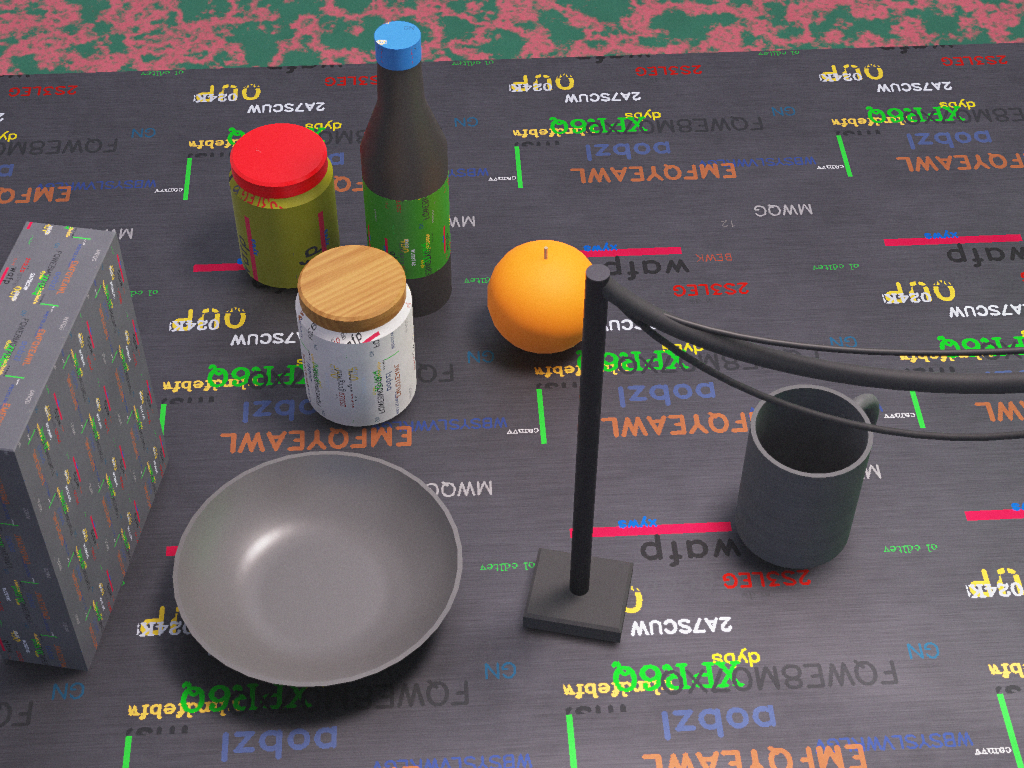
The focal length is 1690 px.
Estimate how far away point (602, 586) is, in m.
1.065
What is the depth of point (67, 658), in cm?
103.1
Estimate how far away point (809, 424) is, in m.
1.097
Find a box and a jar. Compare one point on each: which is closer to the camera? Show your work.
Box: at (70, 442), depth: about 96.1 cm
Jar: at (356, 335), depth: about 110.3 cm
Compare the depths: 96.1 < 110.3
Answer: box
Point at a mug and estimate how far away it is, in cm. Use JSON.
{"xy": [797, 501], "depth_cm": 104.3}
